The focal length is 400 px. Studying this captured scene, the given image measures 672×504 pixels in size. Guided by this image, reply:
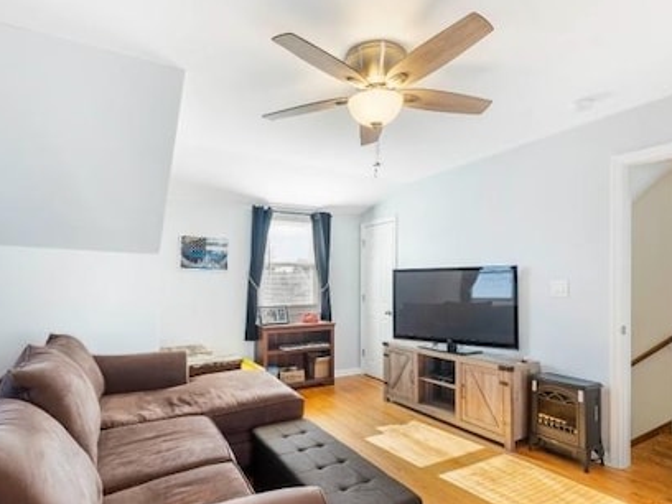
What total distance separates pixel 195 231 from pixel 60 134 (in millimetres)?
2167

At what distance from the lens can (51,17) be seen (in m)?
1.91

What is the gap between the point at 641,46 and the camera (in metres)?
2.09

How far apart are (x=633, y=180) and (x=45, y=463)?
378 cm

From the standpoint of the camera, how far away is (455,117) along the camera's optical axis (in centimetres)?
296

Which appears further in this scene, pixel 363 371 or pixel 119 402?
pixel 363 371

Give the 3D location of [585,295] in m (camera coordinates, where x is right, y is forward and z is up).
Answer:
(1.84, 2.95, -0.34)

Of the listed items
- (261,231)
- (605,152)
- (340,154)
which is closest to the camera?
(605,152)

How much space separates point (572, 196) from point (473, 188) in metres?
1.00

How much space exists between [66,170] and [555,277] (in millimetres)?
3616

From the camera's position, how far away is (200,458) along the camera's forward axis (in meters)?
1.82

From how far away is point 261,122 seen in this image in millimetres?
3052

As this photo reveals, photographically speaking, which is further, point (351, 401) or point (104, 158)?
point (351, 401)

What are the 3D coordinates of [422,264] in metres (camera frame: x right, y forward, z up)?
(0.97, 4.49, -0.16)

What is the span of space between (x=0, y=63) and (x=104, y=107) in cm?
49

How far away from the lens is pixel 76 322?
310cm

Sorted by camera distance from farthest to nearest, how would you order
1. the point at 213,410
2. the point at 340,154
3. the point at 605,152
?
the point at 340,154
the point at 605,152
the point at 213,410

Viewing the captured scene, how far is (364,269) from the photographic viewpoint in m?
5.58

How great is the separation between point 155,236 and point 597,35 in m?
3.19

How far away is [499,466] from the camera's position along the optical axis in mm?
2700

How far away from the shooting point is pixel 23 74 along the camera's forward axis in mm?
2179

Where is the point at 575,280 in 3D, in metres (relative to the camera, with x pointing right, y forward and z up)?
(1.81, 3.02, -0.23)
